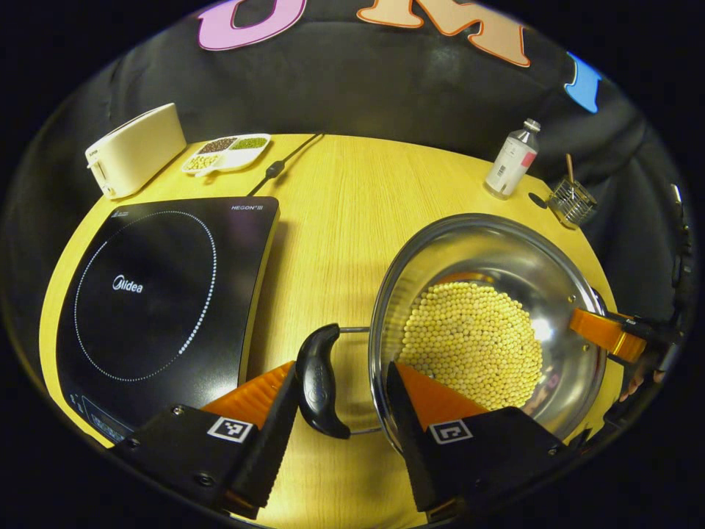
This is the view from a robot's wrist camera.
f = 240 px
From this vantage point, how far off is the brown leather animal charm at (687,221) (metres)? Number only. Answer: not in the image
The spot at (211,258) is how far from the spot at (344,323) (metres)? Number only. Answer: 0.131
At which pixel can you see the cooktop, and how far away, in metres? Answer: (159,294), 0.143 m
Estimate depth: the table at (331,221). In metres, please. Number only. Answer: 0.271
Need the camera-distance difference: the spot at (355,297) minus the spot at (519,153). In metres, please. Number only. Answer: -0.051
